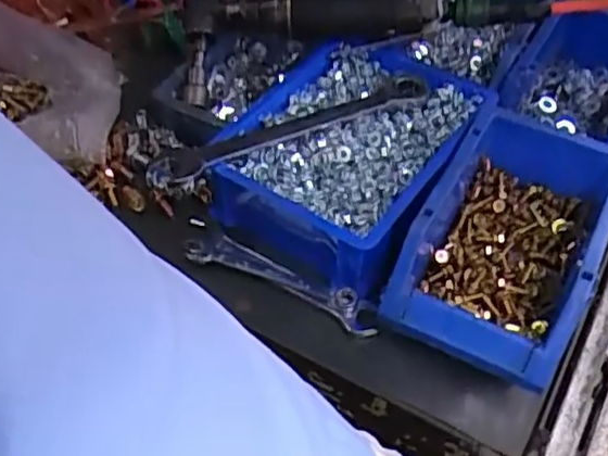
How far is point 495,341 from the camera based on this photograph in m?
0.448

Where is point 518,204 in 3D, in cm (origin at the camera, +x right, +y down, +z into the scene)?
(15.7, -1.7, 53.1)

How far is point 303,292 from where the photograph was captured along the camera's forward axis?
505 millimetres

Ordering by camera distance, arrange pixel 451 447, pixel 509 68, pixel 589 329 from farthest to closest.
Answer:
1. pixel 509 68
2. pixel 589 329
3. pixel 451 447

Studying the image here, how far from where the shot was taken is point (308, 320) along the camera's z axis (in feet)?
1.656

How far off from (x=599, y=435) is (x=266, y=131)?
0.991 ft

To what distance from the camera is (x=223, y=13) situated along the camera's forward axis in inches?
23.18

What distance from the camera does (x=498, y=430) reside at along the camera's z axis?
450 millimetres

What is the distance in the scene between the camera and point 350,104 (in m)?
0.549

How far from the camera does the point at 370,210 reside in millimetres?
496

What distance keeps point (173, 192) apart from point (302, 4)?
0.183 metres

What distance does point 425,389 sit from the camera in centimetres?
47.5

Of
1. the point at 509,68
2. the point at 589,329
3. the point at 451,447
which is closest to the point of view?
the point at 451,447

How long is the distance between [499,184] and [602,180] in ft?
0.228

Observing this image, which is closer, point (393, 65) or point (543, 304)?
point (543, 304)

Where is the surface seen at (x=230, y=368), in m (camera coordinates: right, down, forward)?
(-0.022, 0.041, 0.213)

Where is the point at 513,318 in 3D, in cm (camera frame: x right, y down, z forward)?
(13.4, 5.8, 46.3)

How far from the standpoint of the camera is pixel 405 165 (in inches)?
21.04

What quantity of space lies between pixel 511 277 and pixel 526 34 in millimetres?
207

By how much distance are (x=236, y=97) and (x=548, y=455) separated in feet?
1.186

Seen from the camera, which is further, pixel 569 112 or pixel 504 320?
pixel 569 112

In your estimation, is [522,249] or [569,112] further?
[569,112]

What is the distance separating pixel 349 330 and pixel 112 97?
0.262 metres
